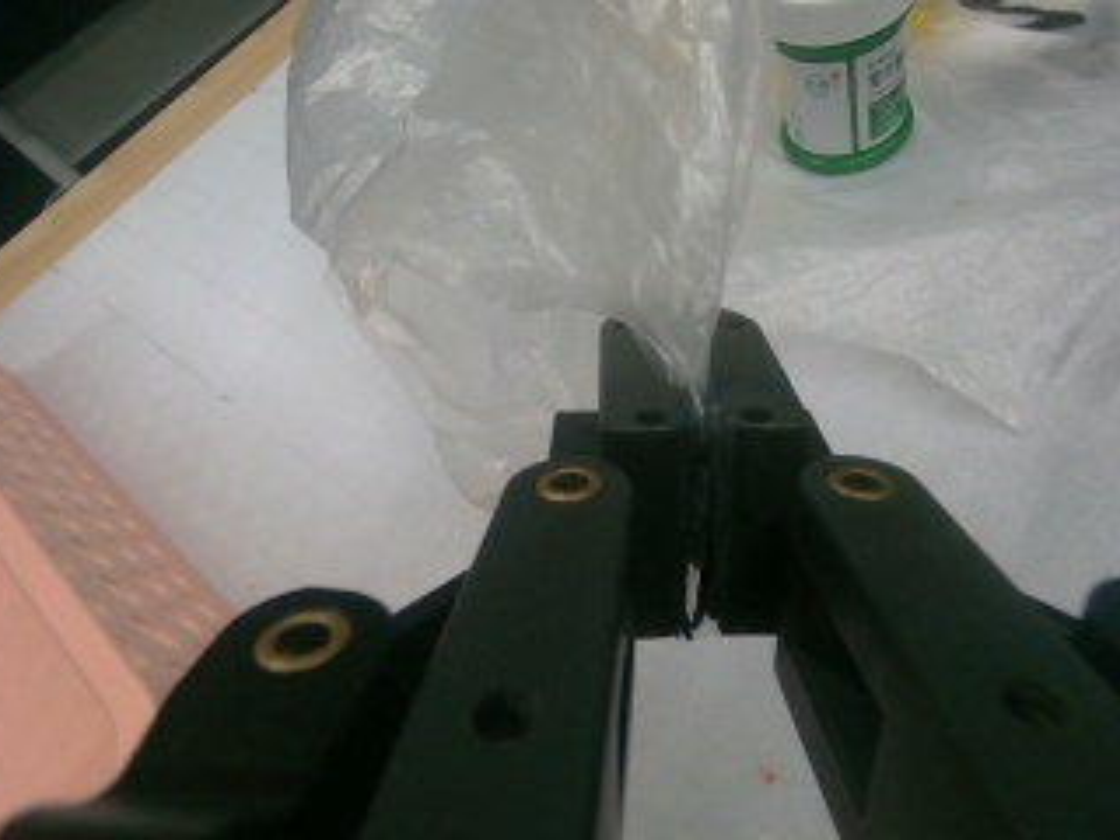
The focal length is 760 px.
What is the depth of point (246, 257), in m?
0.289
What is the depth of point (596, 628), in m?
0.061
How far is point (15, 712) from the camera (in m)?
0.203
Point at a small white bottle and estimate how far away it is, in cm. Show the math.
Position in the image: (841, 89)
Edges: (782, 87), (904, 87)
Apparent size = 904 - 782 = 122 px
Physical size ~ 3.4 cm
Distance from the camera = focal length * physical size / apparent size = 760 * 3.4 / 122 = 21.2 cm
